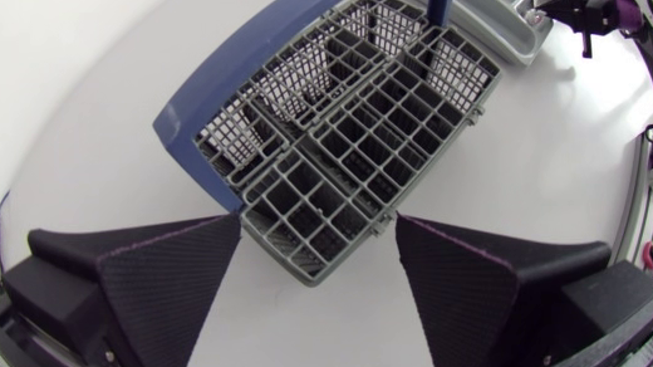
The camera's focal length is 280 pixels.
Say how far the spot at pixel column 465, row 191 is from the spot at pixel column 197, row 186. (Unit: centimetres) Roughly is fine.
As the crow flies, the spot at pixel column 465, row 191 to the spot at pixel column 197, row 186 is 30 cm.
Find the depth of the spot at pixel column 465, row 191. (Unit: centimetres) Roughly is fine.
The distance from the camera to the spot at pixel column 465, row 191 is 28 cm.
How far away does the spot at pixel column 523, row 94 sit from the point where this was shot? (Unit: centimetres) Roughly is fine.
The camera is separated from the spot at pixel column 523, row 94 by 31 cm.
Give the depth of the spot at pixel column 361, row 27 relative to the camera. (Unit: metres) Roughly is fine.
Seen from the camera, the spot at pixel column 361, row 27 lies at a depth of 0.22 m.
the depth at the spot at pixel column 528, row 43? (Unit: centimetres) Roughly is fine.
From the viewpoint of this photo, the spot at pixel column 528, row 43 is 31 cm away.
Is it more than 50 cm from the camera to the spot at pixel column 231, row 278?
No.
